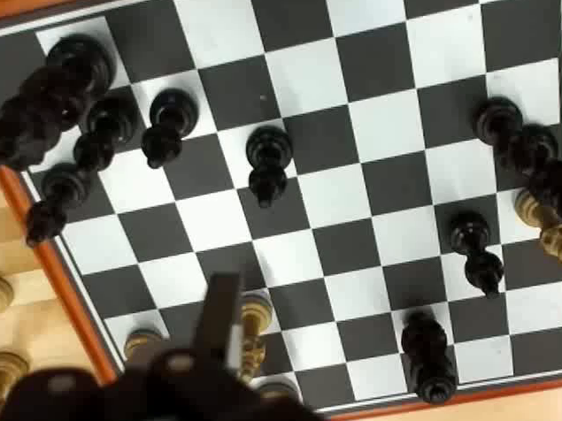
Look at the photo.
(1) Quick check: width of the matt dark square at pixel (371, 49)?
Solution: about 3.8 centimeters
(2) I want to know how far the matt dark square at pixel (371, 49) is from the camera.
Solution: about 36.0 centimeters
